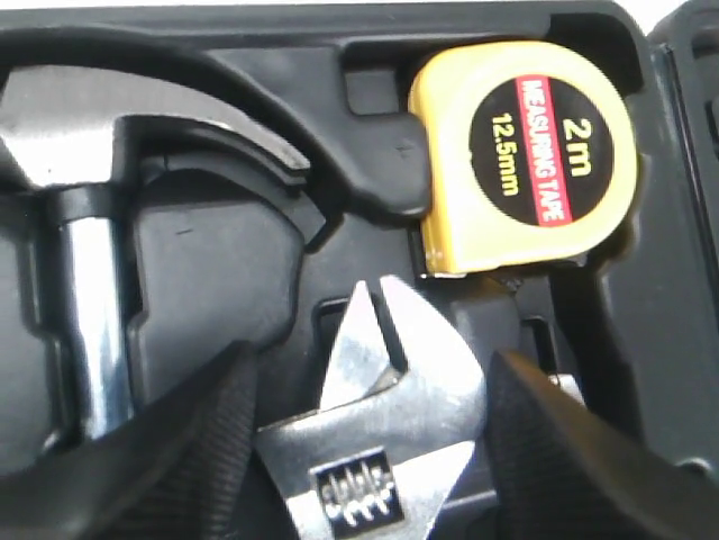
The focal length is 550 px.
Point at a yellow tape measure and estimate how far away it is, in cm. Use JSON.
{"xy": [529, 156], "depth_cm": 14.1}
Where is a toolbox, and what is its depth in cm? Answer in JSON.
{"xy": [202, 270], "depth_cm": 12.6}
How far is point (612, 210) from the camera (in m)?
0.14
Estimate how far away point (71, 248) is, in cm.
12.1
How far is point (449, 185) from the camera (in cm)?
13.7
